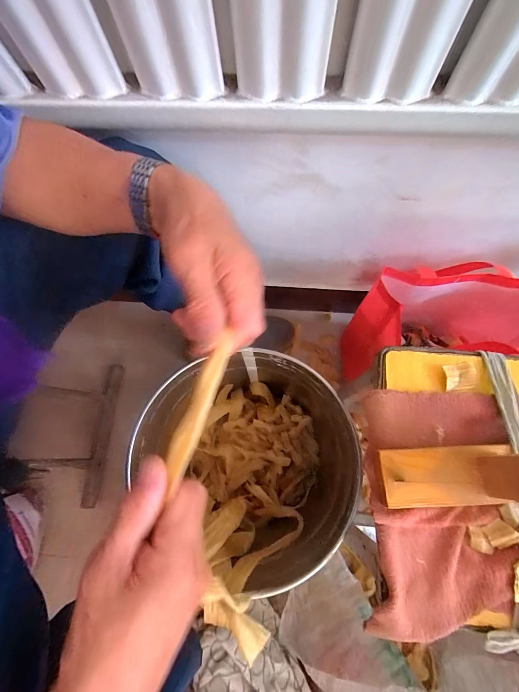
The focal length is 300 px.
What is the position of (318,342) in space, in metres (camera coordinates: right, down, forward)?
(0.146, -0.008, 0.749)

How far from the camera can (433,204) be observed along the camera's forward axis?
439 millimetres

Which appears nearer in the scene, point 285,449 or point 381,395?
point 381,395

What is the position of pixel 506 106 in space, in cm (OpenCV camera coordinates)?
(23.6, -22.9, 29.1)

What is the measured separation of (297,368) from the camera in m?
0.438

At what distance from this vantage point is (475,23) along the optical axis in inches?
10.01

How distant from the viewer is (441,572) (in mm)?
244

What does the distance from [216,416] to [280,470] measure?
0.167 m

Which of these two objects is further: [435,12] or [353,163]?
[353,163]

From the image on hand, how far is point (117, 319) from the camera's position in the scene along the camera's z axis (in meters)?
0.767

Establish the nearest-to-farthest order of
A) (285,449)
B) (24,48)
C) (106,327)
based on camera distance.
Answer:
(24,48) < (285,449) < (106,327)

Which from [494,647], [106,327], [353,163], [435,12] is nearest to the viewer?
[494,647]

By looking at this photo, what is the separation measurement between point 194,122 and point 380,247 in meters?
0.374

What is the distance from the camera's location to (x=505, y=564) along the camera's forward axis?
0.239 metres

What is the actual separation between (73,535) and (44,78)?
0.774 metres

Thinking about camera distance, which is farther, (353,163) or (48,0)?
(353,163)

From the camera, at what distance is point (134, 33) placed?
26.0 centimetres

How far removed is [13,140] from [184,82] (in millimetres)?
157

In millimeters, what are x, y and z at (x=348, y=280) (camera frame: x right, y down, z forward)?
(192, -140, 654)

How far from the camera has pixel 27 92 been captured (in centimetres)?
31.1

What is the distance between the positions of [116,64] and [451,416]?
1.486ft

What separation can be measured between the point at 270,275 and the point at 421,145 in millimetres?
357

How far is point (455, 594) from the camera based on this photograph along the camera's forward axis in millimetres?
238
